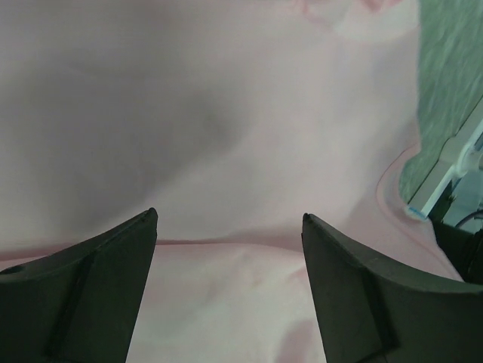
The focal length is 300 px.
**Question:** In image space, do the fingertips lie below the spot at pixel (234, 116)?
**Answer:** yes

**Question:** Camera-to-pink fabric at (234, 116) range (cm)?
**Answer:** 18.8

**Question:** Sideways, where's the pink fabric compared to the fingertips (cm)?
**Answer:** right: 0.1

